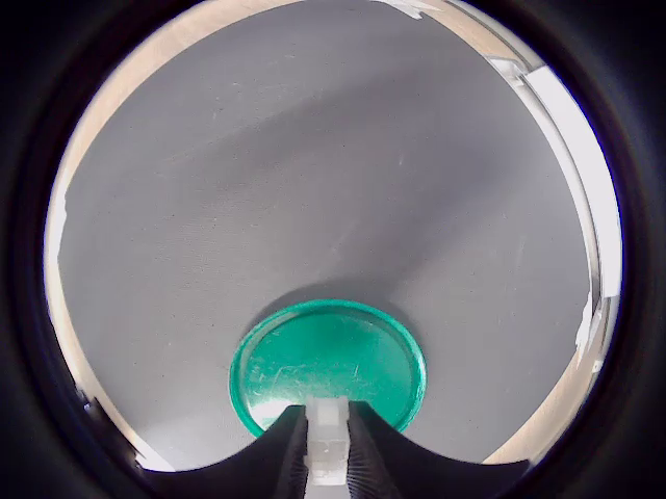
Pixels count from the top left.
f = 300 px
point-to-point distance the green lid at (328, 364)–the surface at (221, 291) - 5.3 centimeters
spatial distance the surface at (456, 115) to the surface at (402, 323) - 11.0 centimeters
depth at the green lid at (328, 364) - 11.5 centimeters
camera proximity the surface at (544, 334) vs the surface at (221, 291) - The surface at (221, 291)
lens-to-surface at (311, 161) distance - 11.5 centimeters
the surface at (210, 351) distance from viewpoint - 11.1 centimeters
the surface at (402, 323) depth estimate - 11.9 centimeters
